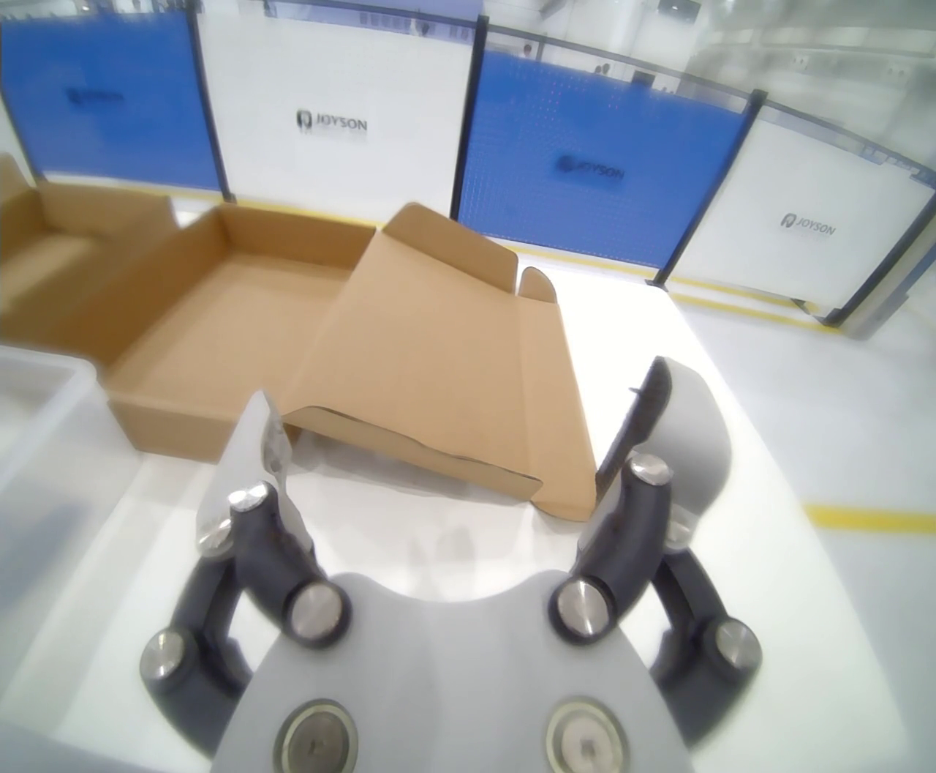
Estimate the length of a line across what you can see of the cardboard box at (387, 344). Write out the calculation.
Real size ≈ 48.3 cm
Edge pixels: (94, 297), (572, 374)
Apparent size = √((572 − 94)² + (374 − 297)²) = 484 px
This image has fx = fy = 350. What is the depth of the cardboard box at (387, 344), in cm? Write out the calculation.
Depth = focal length × real size ÷ apparent size = 350 × 48.3 ÷ 484 = 34.9 cm
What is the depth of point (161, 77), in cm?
182.6
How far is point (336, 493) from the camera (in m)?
0.275
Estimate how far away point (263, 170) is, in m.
2.180
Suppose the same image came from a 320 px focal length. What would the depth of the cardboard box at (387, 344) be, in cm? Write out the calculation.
Depth = focal length × real size ÷ apparent size = 320 × 48.3 ÷ 484 = 31.9 cm
